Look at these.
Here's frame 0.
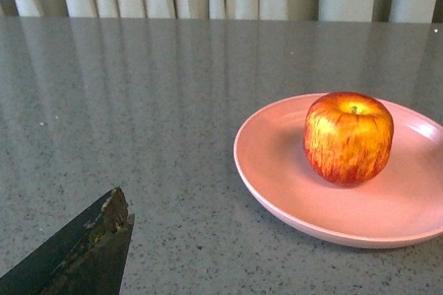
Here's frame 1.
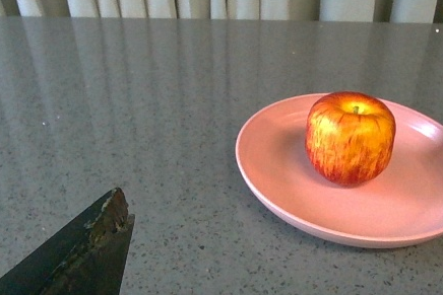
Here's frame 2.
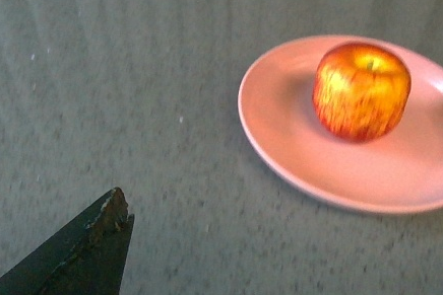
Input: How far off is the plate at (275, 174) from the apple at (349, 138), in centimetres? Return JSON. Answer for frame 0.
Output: {"answer_cm": 7.4}
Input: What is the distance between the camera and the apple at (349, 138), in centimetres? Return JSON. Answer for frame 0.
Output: {"answer_cm": 29.4}
